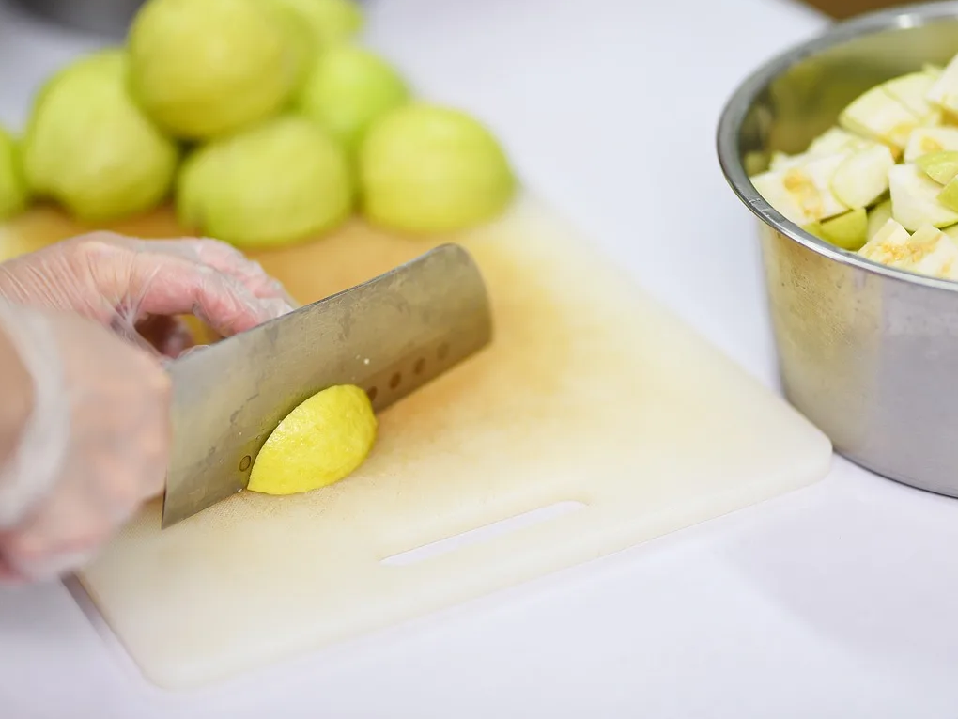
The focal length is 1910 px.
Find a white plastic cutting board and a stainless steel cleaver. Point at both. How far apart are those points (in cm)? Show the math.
White plastic cutting board: pixel (456, 460), depth ≈ 96.7 cm
Stainless steel cleaver: pixel (314, 361), depth ≈ 93.7 cm
Gap in the image plane ≈ 8.6 cm
Depth gap = 96.7 - 93.7 = 3.0 cm
Straight-line distance = √(gap in the image plane² + depth gap²) = √(8.6² + 3.0²) = 9.1 cm
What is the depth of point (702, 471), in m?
0.95
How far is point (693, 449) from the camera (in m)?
0.97
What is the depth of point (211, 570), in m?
0.91
